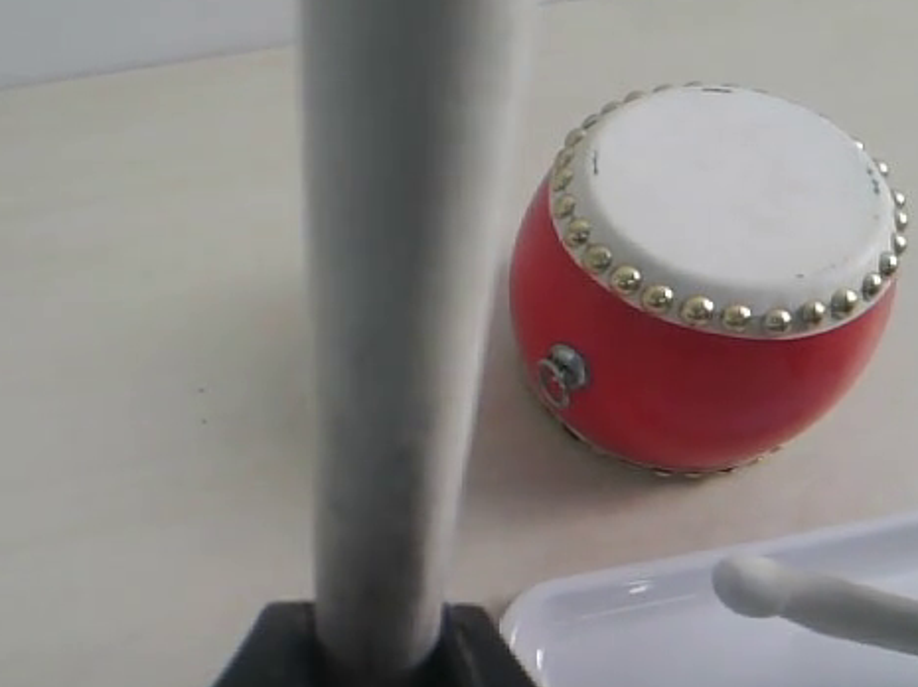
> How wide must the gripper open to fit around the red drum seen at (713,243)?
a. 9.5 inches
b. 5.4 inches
b
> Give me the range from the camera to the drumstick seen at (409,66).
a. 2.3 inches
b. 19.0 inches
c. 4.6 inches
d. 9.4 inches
a
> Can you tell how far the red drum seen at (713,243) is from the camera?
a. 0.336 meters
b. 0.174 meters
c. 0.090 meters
a
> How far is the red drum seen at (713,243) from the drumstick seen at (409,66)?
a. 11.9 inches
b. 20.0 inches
a
